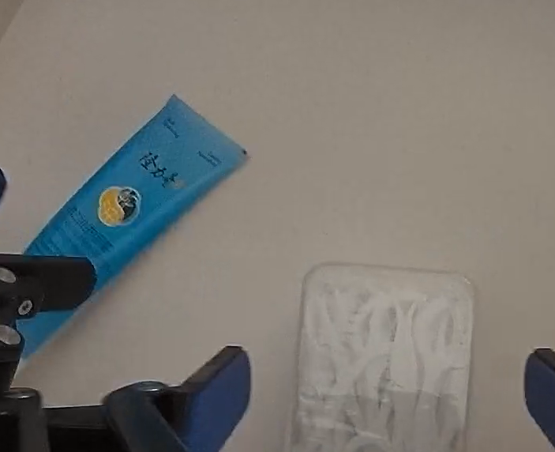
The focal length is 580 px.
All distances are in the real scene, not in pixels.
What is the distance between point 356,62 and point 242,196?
0.07 meters

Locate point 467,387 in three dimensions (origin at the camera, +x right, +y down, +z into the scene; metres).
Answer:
(0.058, 0.051, 0.172)

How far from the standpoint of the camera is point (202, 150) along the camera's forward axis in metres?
0.23

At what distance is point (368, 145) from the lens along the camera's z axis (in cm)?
21.8

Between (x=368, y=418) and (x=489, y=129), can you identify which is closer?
(x=368, y=418)

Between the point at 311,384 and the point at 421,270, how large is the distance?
0.05m

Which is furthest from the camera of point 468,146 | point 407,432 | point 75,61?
point 75,61

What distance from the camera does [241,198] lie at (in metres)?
0.22

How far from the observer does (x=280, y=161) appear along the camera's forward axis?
0.731 ft

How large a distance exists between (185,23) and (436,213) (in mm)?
140

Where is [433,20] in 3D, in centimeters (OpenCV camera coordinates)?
(6.3, -8.6, 23.0)

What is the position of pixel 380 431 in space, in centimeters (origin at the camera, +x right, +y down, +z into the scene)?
(3.0, 6.3, 17.1)

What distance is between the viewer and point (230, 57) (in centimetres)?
24.3

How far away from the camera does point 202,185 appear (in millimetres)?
222

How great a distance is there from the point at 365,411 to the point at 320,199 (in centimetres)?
7.9

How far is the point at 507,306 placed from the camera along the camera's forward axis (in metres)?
0.19

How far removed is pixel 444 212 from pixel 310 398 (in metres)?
0.08

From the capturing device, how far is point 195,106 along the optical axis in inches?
9.36

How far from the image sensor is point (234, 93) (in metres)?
0.24

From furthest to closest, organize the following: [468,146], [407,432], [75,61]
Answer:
1. [75,61]
2. [468,146]
3. [407,432]

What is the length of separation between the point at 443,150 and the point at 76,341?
158mm

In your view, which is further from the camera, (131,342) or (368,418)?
(131,342)
